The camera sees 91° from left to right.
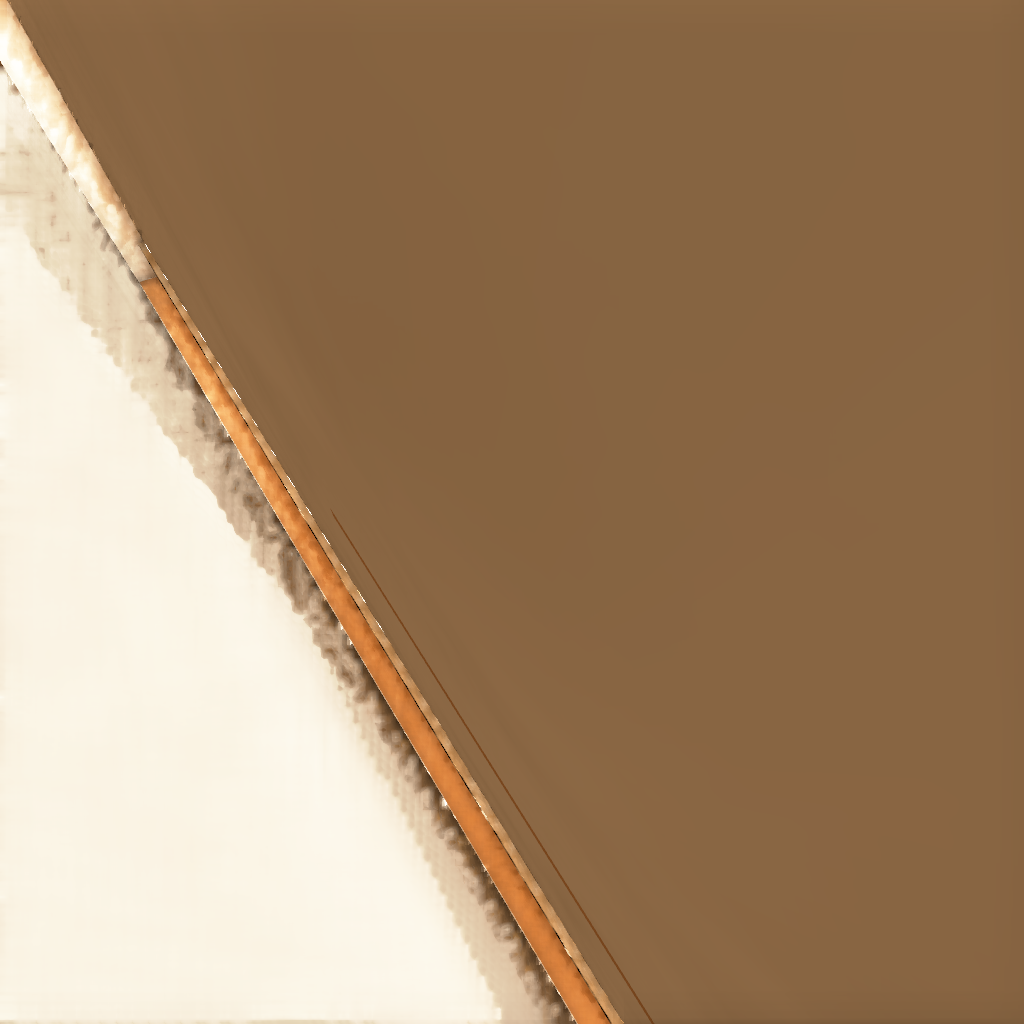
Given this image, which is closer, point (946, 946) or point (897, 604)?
point (897, 604)

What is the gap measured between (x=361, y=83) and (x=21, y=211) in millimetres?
270

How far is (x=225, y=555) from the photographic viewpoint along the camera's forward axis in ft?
0.775

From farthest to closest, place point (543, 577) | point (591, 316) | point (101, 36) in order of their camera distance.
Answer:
point (101, 36) > point (543, 577) > point (591, 316)

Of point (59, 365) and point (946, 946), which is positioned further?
point (59, 365)

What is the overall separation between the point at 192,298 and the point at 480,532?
1.017 meters

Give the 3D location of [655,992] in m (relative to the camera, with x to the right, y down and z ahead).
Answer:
(0.106, 0.354, 0.370)

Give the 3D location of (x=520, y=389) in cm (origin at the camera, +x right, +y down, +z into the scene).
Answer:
(0.2, -2.3, 9.5)

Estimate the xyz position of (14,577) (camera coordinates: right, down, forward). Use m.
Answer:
(-0.067, 0.009, 0.067)

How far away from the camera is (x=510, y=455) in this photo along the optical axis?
0.373 feet

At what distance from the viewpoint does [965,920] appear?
0.067m

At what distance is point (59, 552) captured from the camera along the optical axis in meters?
0.083

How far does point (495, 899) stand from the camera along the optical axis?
825mm

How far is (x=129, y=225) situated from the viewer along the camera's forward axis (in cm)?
159.5

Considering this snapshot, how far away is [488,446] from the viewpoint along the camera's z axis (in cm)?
12.2

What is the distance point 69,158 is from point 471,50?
6.614 feet

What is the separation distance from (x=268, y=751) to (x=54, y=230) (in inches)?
15.26

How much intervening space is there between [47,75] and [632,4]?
6.423 feet

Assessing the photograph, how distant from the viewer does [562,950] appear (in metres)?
1.161

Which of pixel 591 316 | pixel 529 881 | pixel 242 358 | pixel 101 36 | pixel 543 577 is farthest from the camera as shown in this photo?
pixel 529 881

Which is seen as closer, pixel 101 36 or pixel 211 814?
pixel 211 814

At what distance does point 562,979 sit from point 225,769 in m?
1.462

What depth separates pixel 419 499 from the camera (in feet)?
0.690
